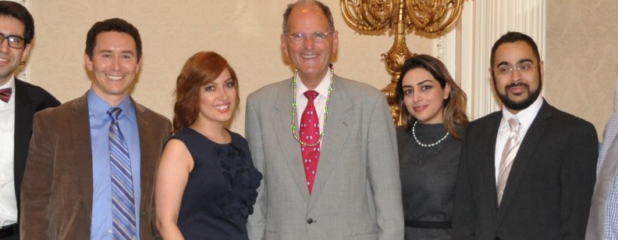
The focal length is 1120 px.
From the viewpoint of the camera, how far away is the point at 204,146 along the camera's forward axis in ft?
12.3

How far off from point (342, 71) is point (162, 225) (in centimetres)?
189

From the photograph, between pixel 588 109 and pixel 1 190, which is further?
pixel 588 109

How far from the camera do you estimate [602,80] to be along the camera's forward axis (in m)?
5.66

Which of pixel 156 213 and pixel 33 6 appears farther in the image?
pixel 33 6

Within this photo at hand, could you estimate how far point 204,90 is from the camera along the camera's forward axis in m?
3.76

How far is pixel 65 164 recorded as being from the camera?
3.77 m

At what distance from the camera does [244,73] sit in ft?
17.4

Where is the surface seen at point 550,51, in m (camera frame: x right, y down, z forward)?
(1.23, -0.35, 5.68)

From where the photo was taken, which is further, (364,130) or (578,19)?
(578,19)

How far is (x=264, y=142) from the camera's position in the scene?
3.90 meters

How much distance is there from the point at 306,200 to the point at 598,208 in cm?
98

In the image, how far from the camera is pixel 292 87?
394cm

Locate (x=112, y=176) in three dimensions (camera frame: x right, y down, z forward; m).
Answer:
(-0.66, 0.19, 3.83)

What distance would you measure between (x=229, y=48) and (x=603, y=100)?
1.93m

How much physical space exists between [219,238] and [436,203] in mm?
754

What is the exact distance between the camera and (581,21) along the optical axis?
5687mm

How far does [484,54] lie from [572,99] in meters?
0.61

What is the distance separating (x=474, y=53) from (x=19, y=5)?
2.30 m

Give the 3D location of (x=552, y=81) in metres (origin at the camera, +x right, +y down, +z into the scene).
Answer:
(1.24, -0.19, 5.65)

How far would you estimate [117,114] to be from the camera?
3859mm
